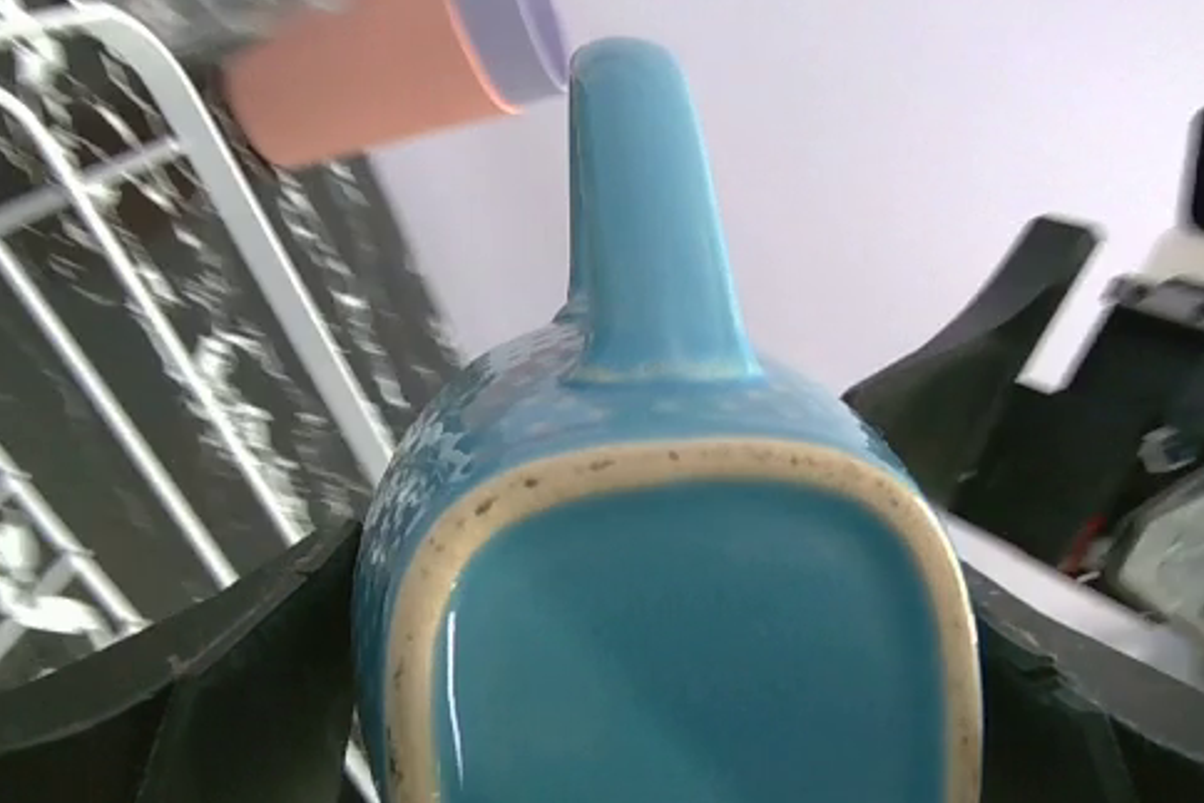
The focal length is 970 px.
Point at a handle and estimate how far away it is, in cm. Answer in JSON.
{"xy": [652, 299], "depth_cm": 9.7}
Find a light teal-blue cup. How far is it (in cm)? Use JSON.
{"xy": [667, 677], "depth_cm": 7.9}
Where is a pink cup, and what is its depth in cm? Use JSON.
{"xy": [446, 38], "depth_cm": 44.4}
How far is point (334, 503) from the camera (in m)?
0.473
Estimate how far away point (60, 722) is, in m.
0.073
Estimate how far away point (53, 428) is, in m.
0.319
